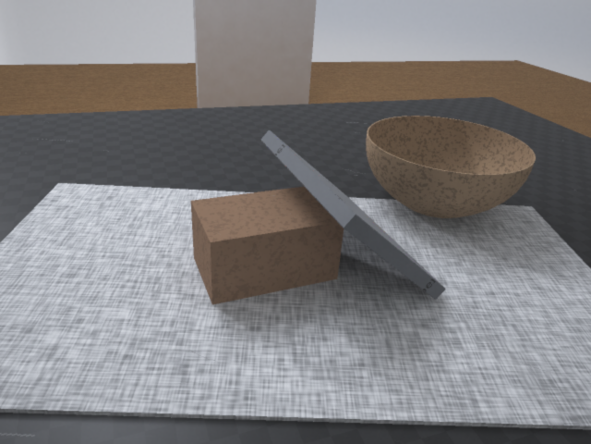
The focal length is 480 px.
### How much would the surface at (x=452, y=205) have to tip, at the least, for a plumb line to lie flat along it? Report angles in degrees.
33

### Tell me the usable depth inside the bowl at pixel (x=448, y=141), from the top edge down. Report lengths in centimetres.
5.0

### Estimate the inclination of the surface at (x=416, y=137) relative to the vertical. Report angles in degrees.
19

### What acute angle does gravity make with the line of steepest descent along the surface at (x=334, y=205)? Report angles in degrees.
41

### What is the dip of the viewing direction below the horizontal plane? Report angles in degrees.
30

